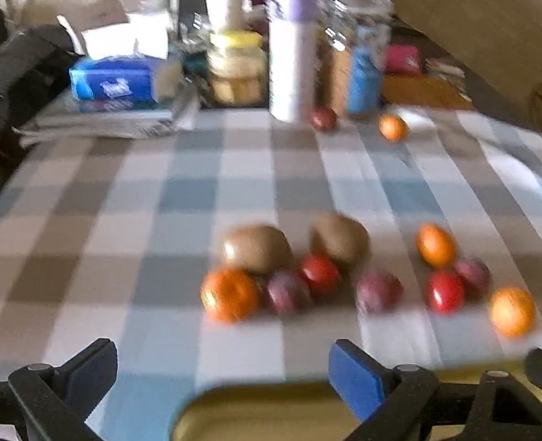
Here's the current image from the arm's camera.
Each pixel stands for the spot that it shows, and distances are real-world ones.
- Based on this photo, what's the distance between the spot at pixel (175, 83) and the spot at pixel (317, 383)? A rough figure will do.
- They're about 55 centimetres apart.
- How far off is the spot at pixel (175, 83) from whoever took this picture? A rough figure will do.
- That's 64 centimetres.
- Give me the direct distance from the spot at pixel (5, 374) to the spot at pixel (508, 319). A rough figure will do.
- It comes to 41 centimetres.
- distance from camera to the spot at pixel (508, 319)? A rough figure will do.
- It's 29 centimetres away.
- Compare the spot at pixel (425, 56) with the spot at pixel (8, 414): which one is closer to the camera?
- The spot at pixel (8, 414), by the look of it.
